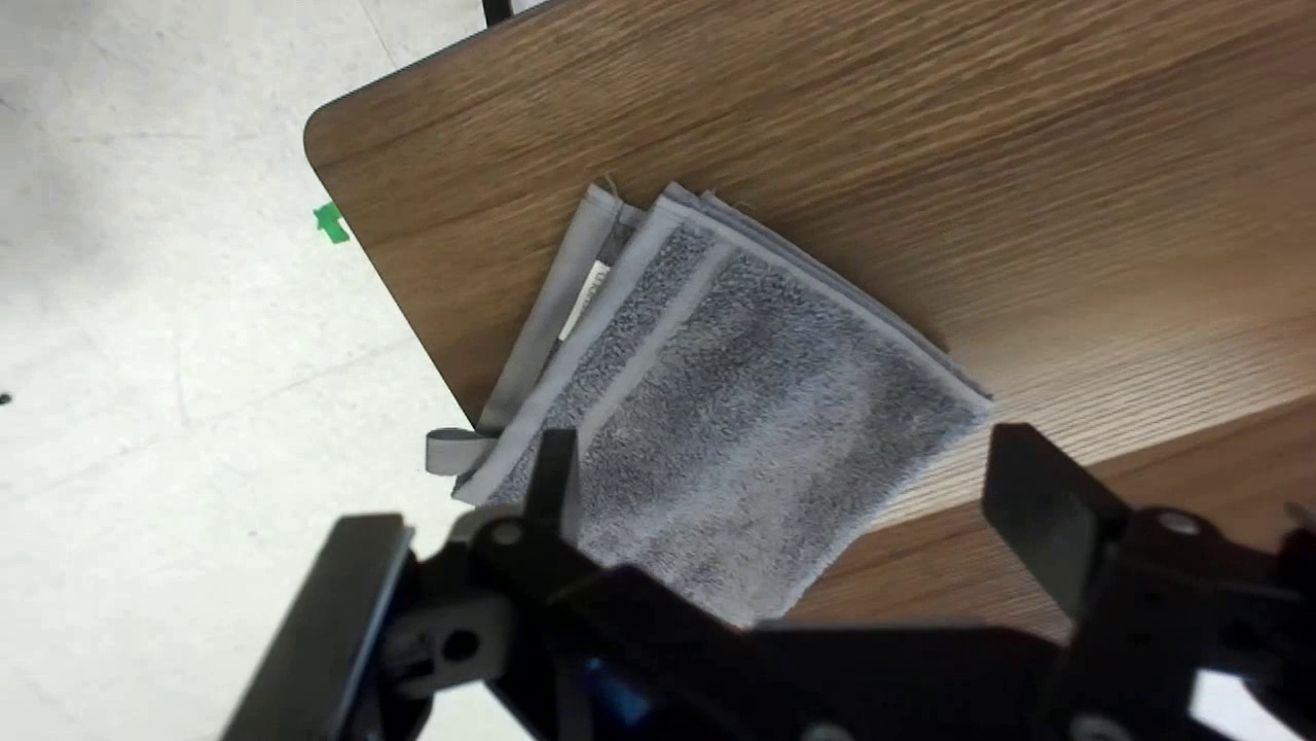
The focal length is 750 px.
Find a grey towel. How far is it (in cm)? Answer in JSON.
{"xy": [761, 402], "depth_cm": 32.6}
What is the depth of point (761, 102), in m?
0.285
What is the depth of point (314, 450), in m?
1.164
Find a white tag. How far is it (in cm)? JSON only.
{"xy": [600, 269], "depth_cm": 31.5}
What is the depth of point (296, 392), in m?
1.116
